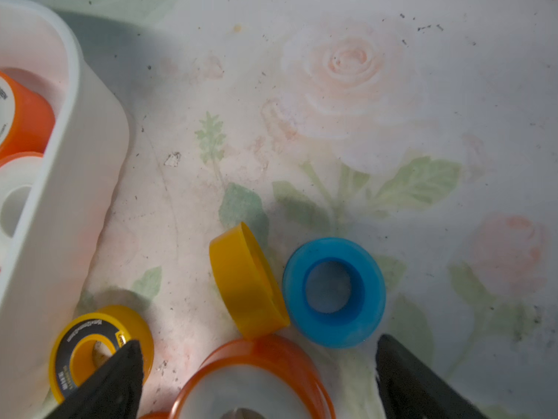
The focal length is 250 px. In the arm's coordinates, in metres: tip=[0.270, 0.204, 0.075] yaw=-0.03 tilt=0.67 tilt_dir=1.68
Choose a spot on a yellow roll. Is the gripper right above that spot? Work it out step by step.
Yellow roll: pixel (247, 285)
Where the gripper would land: (258, 330)
Error right in the picture ≈ -0.004 m
Error up in the picture ≈ 0.020 m
Picture right, in the arm's axes = (cos(yaw), sin(yaw)) = (cos(-0.03), sin(-0.03)) = (1.000, -0.030)
Picture up, in the arm's axes = (-sin(yaw), cos(yaw)) = (0.030, 1.000)
Move = error right × picture right + error up × picture up = -0.004 × (1.000, -0.030) + 0.020 × (0.030, 1.000) = (-0.003, 0.020) m
Target = tip + move = (0.270, 0.204) + (-0.003, 0.020) = (0.267, 0.224) m
Length of the move = √((-0.003)² + 0.020²) = 0.02022 m
Lined up (within 0.02 m)? 0.02022 ≥ 0.02, so no
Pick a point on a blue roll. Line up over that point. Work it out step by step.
Blue roll: pixel (341, 328)
Where the gripper would land: (258, 330)
Error right in the picture ≈ 0.043 m
Error up in the picture ≈ -0.003 m
Picture right, in the arm's axes = (cos(yaw), sin(yaw)) = (cos(-0.03), sin(-0.03)) = (1.000, -0.030)
Picture up, in the arm's axes = (-sin(yaw), cos(yaw)) = (0.030, 1.000)
Move = error right × picture right + error up × picture up = 0.043 × (1.000, -0.030) + (-0.003) × (0.030, 1.000) = (0.043, -0.004) m
Target = tip + move = (0.270, 0.204) + (0.043, -0.004) = (0.313, 0.200) m
Length of the move = √(0.043² + (-0.004)²) = 0.043 m
Lined up before the move (within 0.02 m)? 0.043 ≥ 0.02, so no
